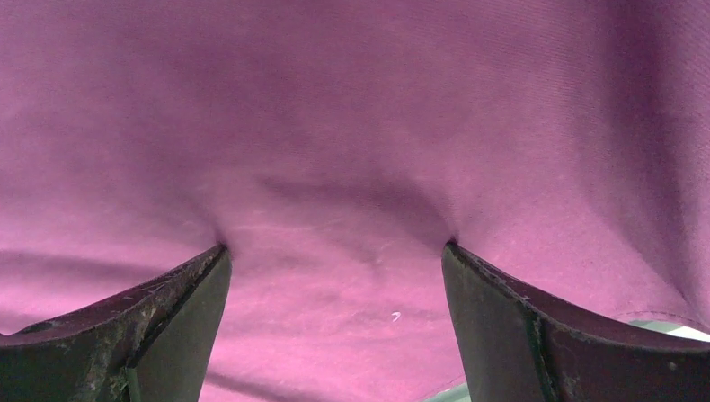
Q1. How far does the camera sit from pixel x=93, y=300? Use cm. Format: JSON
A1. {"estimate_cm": 16.4}

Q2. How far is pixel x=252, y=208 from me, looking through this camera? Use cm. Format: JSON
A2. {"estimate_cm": 13.0}

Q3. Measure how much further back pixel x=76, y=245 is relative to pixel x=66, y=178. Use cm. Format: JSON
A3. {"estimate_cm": 2.1}

